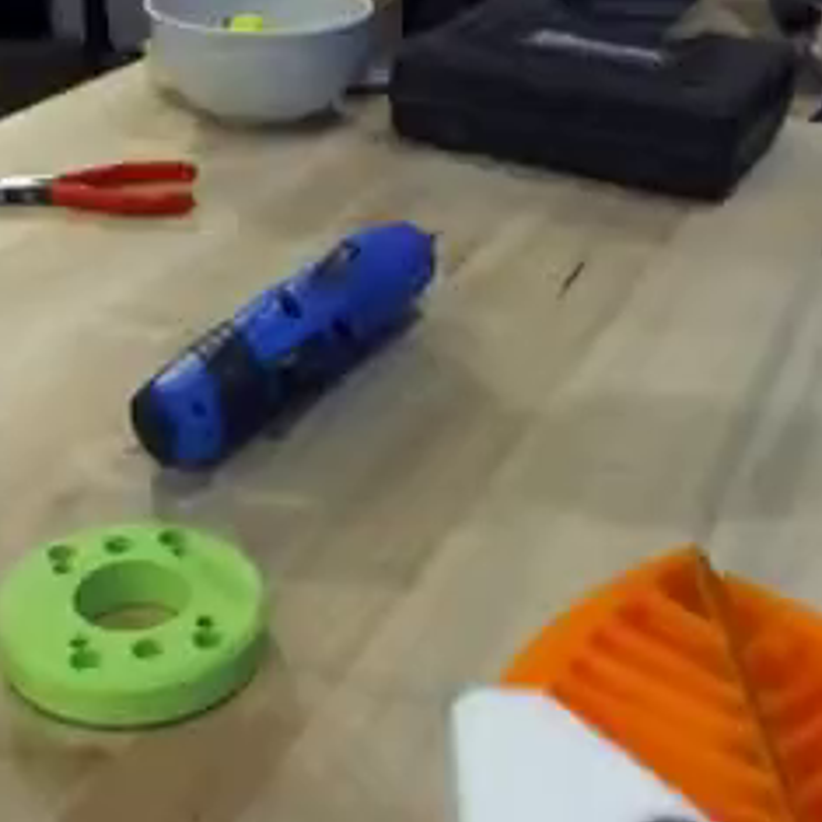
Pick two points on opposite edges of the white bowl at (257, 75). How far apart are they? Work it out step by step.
Actual span: about 14.2 cm
Edges: (152, 48), (369, 48)
Apparent span = 369 - 152 = 217 px
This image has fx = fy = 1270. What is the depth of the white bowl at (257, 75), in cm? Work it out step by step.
Depth = focal length * actual span / apparent span = 1270 * 14.2 / 217 = 83.1 cm
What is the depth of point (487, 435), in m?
0.553
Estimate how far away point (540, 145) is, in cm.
80.8
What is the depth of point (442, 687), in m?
0.421
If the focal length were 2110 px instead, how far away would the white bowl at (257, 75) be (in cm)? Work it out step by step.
Depth = focal length * actual span / apparent span = 2110 * 14.2 / 217 = 138.1 cm
